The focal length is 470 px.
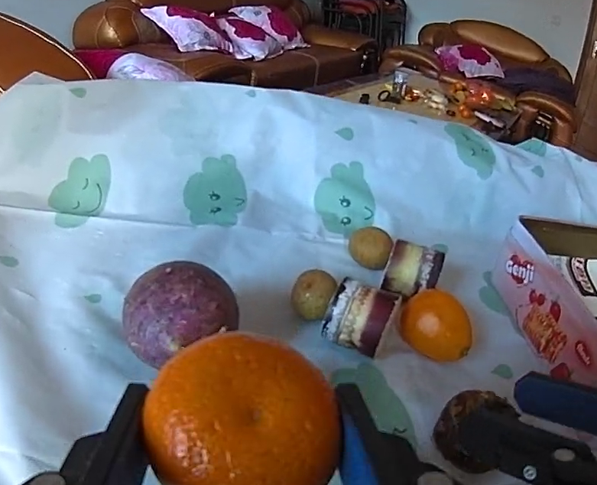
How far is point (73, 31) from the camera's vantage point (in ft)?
7.254

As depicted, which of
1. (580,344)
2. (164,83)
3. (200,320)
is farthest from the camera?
(164,83)

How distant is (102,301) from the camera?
230mm

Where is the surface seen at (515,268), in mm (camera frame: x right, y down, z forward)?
(141, 15, 279)

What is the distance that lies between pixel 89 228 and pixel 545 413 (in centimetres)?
27.5

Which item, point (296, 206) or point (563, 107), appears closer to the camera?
point (296, 206)

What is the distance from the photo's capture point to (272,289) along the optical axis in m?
0.262

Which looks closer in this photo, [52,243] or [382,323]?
[382,323]

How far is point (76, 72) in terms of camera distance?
102.6cm

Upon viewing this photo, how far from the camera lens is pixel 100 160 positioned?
0.309 metres

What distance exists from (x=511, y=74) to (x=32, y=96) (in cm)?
365.8

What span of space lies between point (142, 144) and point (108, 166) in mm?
29

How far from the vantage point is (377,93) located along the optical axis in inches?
76.59

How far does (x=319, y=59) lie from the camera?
2.868 metres

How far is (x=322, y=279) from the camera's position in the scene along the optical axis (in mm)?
240

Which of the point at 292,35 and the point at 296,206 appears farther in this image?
the point at 292,35

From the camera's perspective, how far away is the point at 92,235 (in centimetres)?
27.5

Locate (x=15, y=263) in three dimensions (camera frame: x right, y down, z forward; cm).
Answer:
(-16.2, 1.0, 23.5)

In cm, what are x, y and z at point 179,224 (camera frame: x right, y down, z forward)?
(-7.9, -1.2, 30.3)

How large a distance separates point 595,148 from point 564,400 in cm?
457.9

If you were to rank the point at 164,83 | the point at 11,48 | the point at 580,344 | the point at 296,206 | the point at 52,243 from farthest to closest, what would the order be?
the point at 11,48 → the point at 164,83 → the point at 296,206 → the point at 52,243 → the point at 580,344

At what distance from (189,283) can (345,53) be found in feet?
10.756

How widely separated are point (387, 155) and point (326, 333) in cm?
17.5
